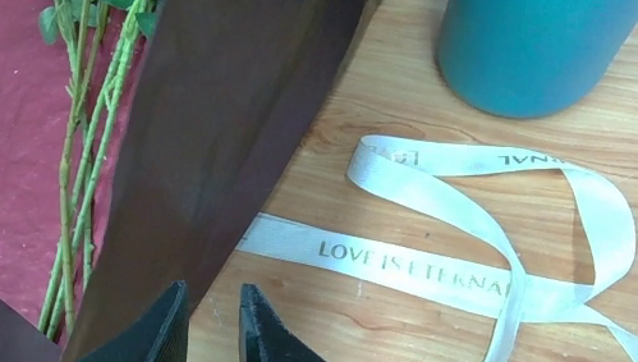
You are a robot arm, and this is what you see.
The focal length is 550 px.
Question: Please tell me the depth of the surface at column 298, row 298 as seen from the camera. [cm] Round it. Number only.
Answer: 33

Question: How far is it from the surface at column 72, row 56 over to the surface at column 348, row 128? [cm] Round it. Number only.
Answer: 22

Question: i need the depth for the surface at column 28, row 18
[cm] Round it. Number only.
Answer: 43

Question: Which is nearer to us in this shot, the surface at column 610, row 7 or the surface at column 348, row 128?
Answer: surface at column 610, row 7

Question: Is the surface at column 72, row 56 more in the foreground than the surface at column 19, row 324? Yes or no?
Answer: No

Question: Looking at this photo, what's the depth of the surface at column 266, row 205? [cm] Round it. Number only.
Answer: 36

